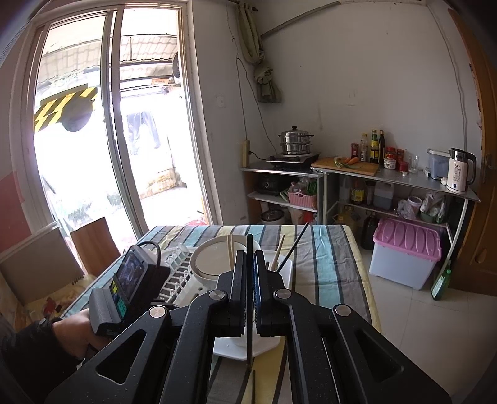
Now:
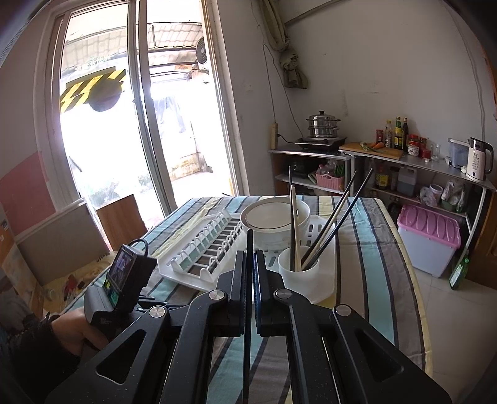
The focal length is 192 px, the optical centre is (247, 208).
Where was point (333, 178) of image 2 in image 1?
[305, 196]
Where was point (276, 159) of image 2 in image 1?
[248, 176]
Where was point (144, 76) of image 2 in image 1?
[115, 92]
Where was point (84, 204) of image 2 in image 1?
[57, 227]
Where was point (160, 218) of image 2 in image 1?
[133, 239]
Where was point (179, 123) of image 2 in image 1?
[155, 138]
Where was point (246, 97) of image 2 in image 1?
[217, 114]
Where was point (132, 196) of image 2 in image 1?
[103, 218]
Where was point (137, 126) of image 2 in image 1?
[107, 146]
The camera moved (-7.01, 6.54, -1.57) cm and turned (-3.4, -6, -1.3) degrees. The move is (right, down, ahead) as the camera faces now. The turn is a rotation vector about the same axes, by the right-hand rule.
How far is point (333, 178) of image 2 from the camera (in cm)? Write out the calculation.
Same point in image 1: (305, 196)
Lens distortion: too large to triangulate
Estimated depth: about 128.6 cm
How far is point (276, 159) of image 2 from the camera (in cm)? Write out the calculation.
Same point in image 1: (248, 176)
Lens distortion: small
Without the rotation = (248, 176) rotated by (3.4, 6, 1.3) degrees = (269, 164)
Disparity in x = 269 - 276 = -7 px, too small to triangulate
Estimated depth: about 169.6 cm
